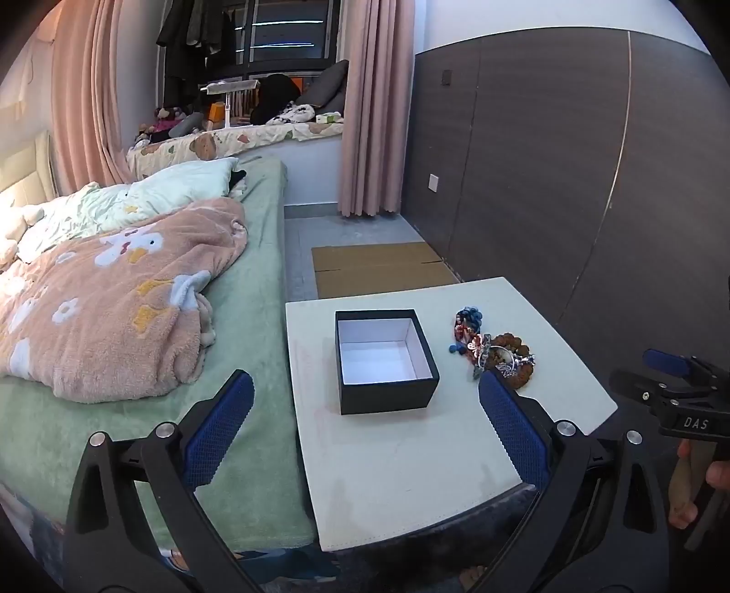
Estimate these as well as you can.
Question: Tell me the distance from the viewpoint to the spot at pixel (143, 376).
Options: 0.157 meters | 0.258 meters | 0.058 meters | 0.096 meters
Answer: 0.258 meters

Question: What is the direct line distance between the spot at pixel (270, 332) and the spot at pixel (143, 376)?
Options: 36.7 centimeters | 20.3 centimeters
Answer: 20.3 centimeters

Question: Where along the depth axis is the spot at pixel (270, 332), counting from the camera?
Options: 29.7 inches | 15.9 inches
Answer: 15.9 inches

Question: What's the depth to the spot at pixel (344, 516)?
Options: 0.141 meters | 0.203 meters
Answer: 0.203 meters

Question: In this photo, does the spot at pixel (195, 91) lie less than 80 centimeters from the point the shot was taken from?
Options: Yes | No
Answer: No

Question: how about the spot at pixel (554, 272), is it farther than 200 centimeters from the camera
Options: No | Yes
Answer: No

